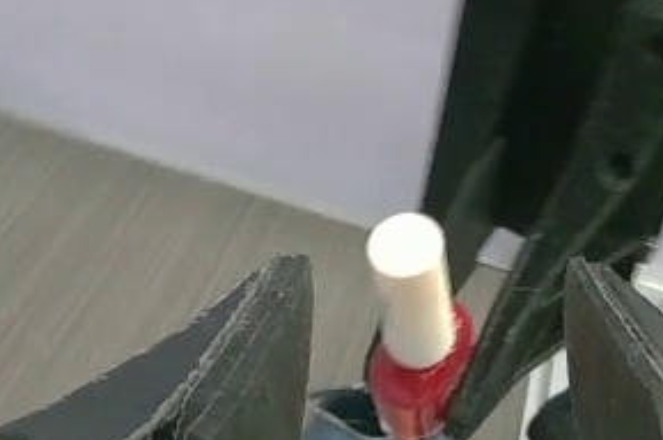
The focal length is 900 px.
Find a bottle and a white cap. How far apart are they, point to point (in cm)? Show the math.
Bottle: pixel (427, 338), depth ≈ 20.4 cm
White cap: pixel (402, 250), depth ≈ 18.4 cm
Offset across the image ≈ 2.2 cm
Depth offset = 20.4 - 18.4 = 2.0 cm
Straight-line distance = √(offset across the image² + depth offset²) = √(2.2² + 2.0²) = 3.0 cm
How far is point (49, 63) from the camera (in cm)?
89.7
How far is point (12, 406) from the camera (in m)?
0.66
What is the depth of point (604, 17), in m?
0.24
